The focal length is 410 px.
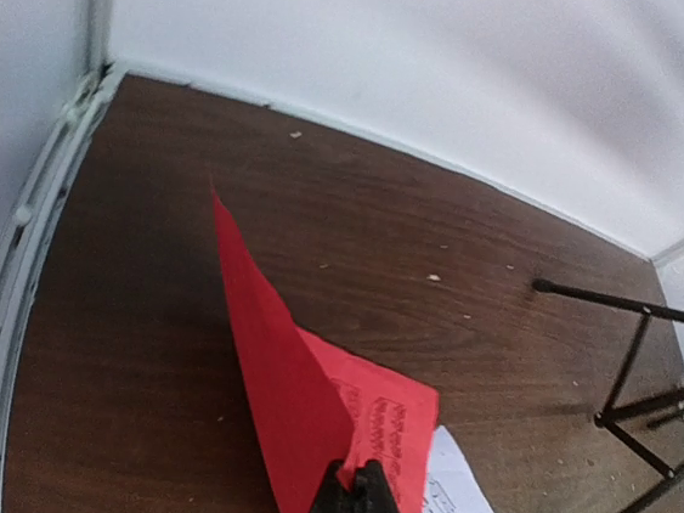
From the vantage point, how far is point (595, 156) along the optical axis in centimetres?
54.5

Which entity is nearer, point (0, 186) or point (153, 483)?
point (153, 483)

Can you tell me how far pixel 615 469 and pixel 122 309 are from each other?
24.01 inches

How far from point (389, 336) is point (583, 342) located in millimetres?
337

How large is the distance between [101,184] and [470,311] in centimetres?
38.5

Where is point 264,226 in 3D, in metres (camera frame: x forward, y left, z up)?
(0.359, 0.069, 0.027)

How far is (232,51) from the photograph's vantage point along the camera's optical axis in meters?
0.399

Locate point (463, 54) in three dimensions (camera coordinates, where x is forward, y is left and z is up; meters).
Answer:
(0.412, -0.136, 0.230)

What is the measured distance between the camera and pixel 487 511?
315 mm

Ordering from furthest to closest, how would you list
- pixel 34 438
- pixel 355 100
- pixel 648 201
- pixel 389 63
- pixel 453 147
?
pixel 648 201 > pixel 453 147 > pixel 355 100 > pixel 389 63 > pixel 34 438

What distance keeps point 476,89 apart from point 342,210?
9.13 inches

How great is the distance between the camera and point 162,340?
0.272m

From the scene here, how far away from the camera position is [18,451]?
0.188 m

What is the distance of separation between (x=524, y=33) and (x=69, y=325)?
0.516 m

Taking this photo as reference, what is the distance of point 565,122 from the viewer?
1.617 ft

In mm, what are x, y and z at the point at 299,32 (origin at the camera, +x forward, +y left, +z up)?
(386, 45, 235)

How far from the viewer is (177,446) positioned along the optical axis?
0.242 m

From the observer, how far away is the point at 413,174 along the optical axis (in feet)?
1.610

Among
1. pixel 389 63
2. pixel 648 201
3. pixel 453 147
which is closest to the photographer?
pixel 389 63

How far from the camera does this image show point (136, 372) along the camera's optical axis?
0.830ft

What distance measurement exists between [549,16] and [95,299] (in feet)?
1.691

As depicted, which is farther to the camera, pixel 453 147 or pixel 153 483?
pixel 453 147

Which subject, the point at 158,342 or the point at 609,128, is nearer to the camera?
the point at 158,342
